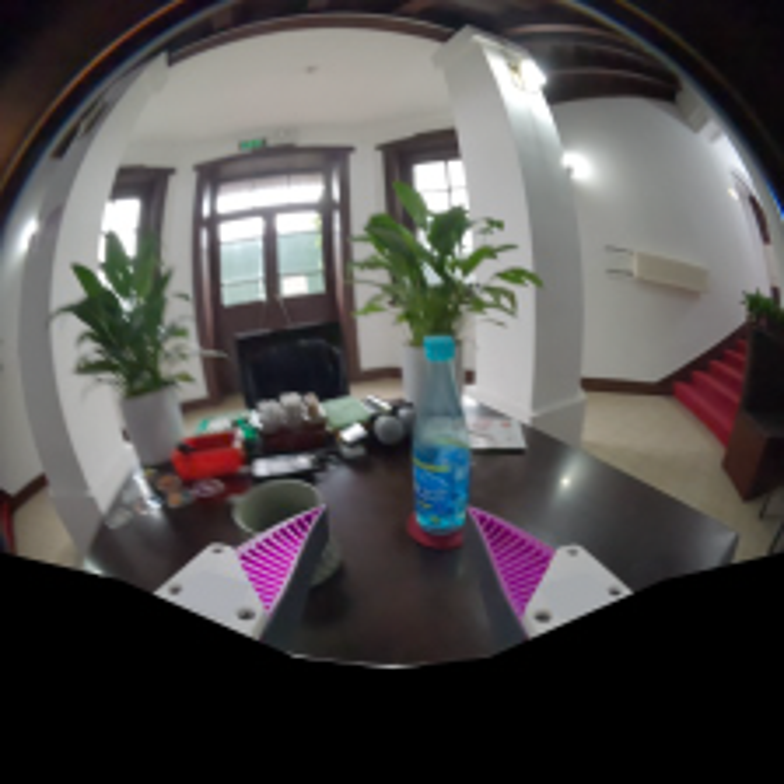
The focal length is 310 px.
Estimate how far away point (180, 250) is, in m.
2.50
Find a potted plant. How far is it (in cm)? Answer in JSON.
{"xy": [134, 348], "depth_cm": 44.4}
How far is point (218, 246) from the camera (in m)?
2.90
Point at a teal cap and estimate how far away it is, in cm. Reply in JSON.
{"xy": [435, 348], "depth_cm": 27.2}
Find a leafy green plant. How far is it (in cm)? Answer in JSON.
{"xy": [442, 306], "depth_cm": 67.0}
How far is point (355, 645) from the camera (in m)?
0.20
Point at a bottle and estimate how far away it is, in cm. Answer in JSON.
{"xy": [442, 449], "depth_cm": 28.2}
